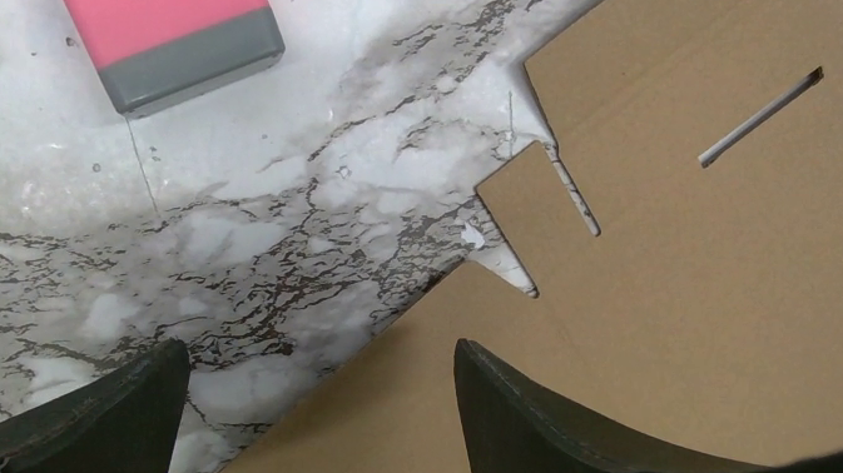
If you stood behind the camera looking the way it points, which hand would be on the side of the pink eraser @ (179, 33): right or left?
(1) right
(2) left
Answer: 2
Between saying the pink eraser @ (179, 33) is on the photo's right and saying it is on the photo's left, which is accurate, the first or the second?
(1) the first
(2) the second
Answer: 2
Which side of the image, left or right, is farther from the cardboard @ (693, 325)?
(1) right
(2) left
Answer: 2
